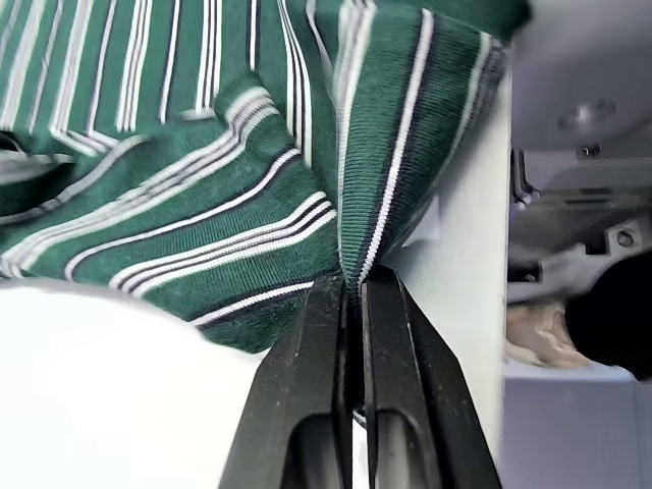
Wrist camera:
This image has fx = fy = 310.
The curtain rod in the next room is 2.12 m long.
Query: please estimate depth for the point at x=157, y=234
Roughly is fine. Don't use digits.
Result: Five inches
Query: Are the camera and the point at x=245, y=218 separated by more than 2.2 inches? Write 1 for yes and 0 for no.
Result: 1
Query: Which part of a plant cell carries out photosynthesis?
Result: The chloroplast
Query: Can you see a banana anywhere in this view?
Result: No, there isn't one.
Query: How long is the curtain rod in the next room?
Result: 2.12 m
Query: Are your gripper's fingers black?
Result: Yes, they are.
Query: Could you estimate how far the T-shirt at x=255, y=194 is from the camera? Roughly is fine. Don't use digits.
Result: Five inches
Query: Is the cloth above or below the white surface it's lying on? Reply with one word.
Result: Above
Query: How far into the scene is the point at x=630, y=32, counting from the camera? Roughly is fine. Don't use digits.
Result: Four inches
